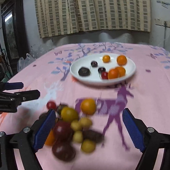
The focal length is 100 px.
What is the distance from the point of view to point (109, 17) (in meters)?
0.83

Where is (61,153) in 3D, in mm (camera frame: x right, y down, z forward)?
(-41, 114, 136)

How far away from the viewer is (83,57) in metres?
0.47

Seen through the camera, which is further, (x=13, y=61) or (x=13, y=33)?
(x=13, y=61)

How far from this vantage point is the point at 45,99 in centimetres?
30.6

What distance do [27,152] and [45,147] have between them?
0.513ft

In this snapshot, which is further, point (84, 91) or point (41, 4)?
point (41, 4)

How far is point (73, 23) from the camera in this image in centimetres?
89.7

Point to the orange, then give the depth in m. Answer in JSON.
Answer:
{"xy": [88, 106], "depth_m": 0.223}

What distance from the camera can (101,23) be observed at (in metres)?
0.96

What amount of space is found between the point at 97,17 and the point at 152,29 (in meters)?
0.65

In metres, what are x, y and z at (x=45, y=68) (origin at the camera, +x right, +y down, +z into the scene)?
(-0.208, -0.087, 0.496)

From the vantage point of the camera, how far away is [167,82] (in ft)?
0.86

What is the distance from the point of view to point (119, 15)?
2.704 feet

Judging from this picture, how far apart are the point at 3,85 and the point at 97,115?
239mm

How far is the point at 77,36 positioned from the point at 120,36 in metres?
0.53

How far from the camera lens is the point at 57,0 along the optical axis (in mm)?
915

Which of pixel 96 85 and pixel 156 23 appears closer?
pixel 96 85
